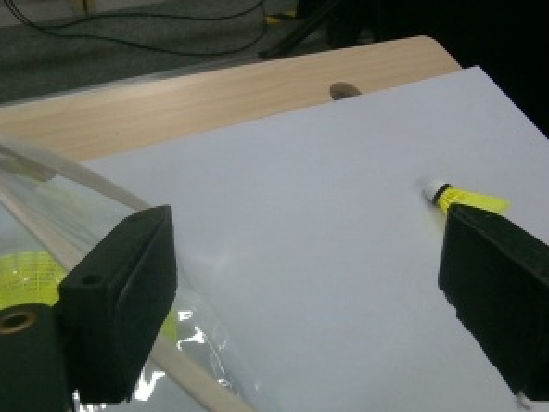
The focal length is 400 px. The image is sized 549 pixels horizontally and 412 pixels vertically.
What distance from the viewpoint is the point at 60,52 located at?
1311 millimetres

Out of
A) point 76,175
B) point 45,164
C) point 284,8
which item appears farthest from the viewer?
point 284,8

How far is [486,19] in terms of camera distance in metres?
1.125

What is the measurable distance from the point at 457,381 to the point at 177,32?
1.505 meters

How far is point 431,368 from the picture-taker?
358 mm

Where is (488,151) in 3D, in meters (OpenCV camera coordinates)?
(0.284, -0.073, 0.535)

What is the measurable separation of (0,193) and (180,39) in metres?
1.507

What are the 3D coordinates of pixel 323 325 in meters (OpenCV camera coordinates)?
(0.043, 0.105, 0.353)

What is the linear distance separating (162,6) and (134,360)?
5.716 feet

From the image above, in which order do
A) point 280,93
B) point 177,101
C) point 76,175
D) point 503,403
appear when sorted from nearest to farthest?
point 76,175 < point 503,403 < point 177,101 < point 280,93

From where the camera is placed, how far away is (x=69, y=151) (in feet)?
1.294

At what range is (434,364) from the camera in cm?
36.2

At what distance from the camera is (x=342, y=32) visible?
1.639 meters

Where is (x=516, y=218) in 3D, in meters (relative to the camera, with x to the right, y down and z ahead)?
(0.291, 0.015, 0.484)

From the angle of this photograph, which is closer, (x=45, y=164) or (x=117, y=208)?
(x=45, y=164)

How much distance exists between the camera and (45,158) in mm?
202

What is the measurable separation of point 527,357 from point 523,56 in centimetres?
117.8

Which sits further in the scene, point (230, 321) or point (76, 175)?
point (230, 321)

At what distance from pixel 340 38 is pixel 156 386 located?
1640 millimetres

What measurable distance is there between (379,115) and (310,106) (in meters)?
0.094

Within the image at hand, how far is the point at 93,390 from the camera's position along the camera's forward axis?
0.068 metres

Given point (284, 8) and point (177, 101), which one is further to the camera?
point (284, 8)

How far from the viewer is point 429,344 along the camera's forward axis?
37.0 centimetres
